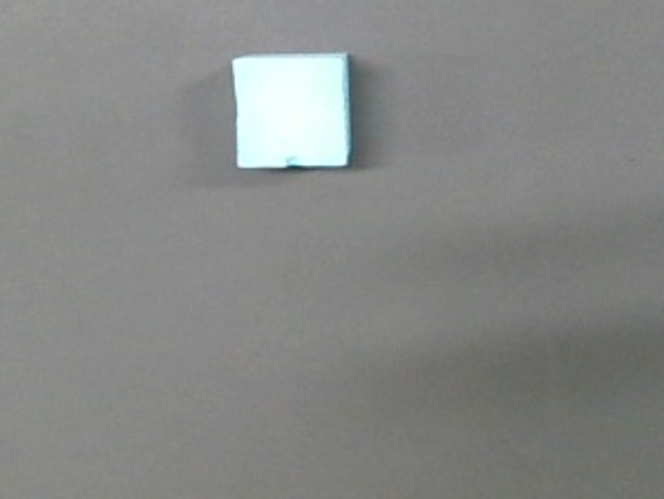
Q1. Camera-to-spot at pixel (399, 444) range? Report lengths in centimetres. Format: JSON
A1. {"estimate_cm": 59.0}

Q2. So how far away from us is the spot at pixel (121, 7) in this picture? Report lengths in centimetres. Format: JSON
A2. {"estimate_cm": 53.4}

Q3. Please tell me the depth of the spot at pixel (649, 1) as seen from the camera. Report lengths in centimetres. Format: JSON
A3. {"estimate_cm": 51.9}

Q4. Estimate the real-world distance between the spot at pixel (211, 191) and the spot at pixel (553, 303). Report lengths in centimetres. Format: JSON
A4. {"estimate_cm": 23.3}

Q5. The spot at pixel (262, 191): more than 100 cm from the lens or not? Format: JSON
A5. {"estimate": false}

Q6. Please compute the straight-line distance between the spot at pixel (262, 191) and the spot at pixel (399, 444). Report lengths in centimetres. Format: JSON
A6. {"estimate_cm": 19.6}

